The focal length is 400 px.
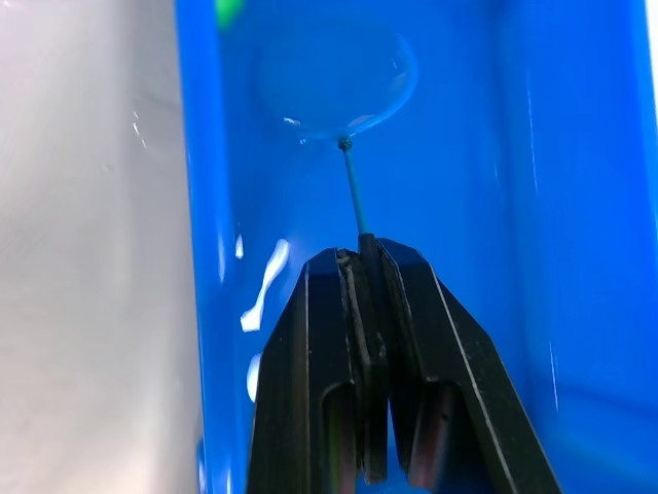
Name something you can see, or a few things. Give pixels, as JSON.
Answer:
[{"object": "net", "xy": [338, 76]}]

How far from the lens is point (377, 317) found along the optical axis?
69 mm

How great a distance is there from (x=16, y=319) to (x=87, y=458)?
0.06m

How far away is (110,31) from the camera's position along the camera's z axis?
6.41 inches

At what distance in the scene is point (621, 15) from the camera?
16.1 cm

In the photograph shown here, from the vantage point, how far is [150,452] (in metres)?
0.15

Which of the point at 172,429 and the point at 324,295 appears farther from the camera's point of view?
the point at 172,429

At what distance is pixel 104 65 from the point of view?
16.2cm

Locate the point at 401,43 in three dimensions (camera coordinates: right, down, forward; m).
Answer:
(0.029, -0.079, 0.159)

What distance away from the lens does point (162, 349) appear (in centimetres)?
15.9

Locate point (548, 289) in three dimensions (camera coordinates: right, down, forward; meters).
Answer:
(0.106, 0.022, 0.194)

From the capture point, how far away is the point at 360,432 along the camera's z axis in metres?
0.06

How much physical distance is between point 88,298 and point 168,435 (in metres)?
0.06

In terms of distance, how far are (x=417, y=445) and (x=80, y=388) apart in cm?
14.0

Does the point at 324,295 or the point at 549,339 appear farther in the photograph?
the point at 549,339

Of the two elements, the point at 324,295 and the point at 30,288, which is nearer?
the point at 324,295

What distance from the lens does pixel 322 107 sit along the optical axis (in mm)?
148

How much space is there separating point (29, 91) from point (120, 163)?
42 millimetres
